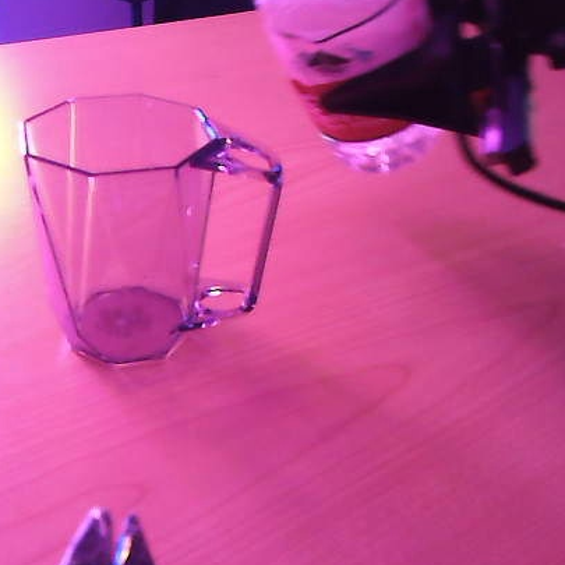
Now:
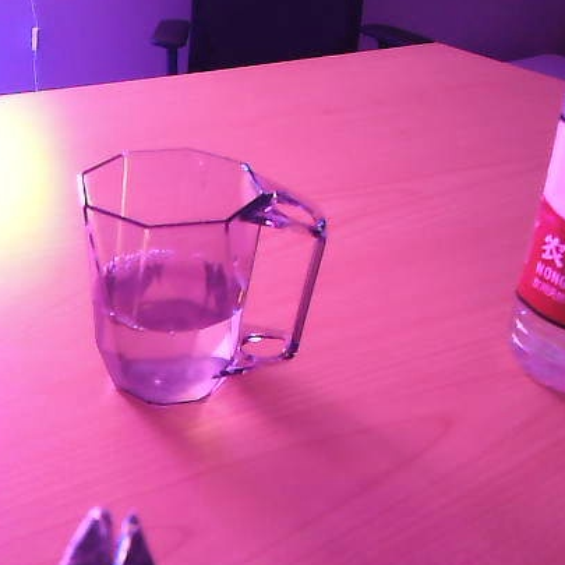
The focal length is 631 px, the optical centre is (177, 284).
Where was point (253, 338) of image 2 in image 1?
[211, 292]
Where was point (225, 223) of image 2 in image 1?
[175, 169]
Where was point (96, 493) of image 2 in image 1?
[53, 454]
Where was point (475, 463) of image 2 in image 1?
[434, 409]
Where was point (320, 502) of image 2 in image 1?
[279, 454]
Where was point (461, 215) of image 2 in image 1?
[424, 163]
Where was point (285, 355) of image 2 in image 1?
[244, 307]
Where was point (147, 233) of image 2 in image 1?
[91, 182]
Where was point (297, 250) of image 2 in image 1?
[255, 204]
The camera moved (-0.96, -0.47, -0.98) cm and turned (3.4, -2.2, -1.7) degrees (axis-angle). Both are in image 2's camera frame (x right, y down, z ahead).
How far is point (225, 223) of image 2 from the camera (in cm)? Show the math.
Match in image 1: (175, 169)
Lens distortion: small
With the camera's turn undone = (175, 169) rotated by (-3.4, 2.2, 1.7) degrees = (202, 208)
Shift in x = 202 − 225 = -23 px
Pixels from centre = 202 − 177 = 25 px
Depth = (focal length × move right − pixels from centre × move ahead) ÷ shift = (631 × (-0.96) − 25 × (-0.98)) ÷ (-23) = (-605.76 − (-24.5)) ÷ (-23) = -581.26 ÷ (-23) = 25.3 cm
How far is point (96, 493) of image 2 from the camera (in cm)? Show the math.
Match in image 1: (53, 454)
Lens distortion: small
With the camera's turn undone = (53, 454) rotated by (-3.4, 2.2, 1.7) degrees = (70, 490)
Shift in x = 70 − 96 = -26 px
Pixels from centre = 70 − 177 = -107 px
Depth = (focal length × move right − pixels from centre × move ahead) ÷ shift = (631 × (-0.96) − (-107) × (-0.98)) ÷ (-26) = (-605.76 − 104.86) ÷ (-26) = -710.62 ÷ (-26) = 27.3 cm
